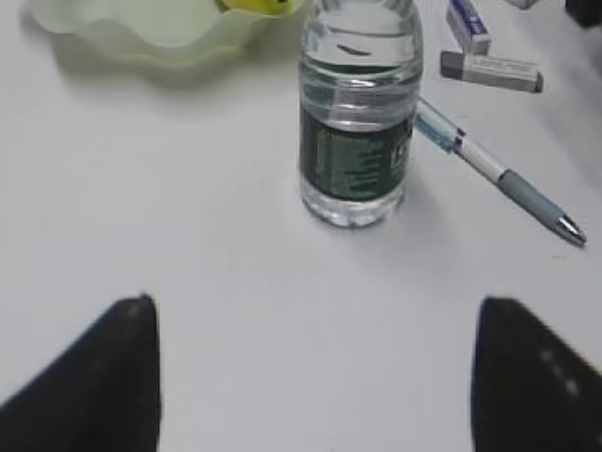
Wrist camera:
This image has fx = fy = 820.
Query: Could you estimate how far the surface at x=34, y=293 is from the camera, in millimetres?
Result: ~414 millimetres
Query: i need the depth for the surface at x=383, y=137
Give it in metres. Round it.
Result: ~0.38 metres
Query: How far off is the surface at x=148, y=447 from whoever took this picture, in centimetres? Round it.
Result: ~12 centimetres
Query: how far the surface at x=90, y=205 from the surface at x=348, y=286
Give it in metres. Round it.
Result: ~0.15 metres
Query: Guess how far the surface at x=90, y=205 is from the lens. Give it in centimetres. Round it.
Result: ~45 centimetres
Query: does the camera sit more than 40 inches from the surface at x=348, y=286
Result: nope
